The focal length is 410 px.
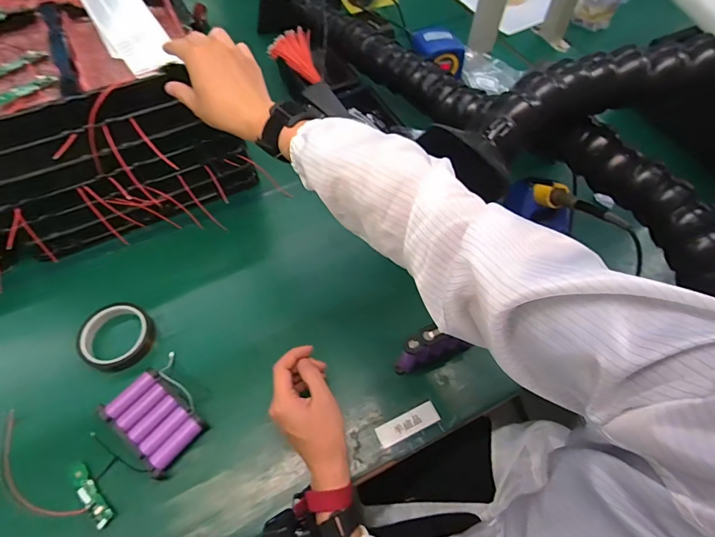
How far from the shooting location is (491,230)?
0.297 meters

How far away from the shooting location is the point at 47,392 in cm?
54.7

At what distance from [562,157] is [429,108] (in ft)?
0.748

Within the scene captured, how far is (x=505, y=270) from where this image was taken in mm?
264

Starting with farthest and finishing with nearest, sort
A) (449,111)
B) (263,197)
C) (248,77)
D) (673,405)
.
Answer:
1. (263,197)
2. (449,111)
3. (248,77)
4. (673,405)

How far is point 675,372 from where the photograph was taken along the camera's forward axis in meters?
0.210

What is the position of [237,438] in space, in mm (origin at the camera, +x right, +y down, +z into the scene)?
(-151, 214, 515)

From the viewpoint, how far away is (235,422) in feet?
1.725

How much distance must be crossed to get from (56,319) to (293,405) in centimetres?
44.2

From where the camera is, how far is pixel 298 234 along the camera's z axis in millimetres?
777

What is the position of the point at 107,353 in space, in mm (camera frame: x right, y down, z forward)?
(-350, 119, 574)

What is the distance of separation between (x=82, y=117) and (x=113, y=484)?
44.1cm

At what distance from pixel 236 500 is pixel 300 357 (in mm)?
177

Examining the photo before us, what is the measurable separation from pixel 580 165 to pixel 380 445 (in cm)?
49.0

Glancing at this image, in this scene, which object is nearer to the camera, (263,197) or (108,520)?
(108,520)

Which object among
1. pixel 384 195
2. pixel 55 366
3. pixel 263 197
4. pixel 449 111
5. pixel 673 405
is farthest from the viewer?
pixel 263 197

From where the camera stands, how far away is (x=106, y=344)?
0.578m

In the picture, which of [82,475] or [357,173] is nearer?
[357,173]

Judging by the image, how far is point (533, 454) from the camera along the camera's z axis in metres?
0.604

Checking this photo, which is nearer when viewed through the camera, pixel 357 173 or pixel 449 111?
pixel 357 173

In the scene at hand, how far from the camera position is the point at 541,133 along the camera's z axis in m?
0.617

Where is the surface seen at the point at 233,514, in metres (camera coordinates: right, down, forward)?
(-0.140, 0.279, 0.465)

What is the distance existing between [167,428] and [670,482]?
1.599ft
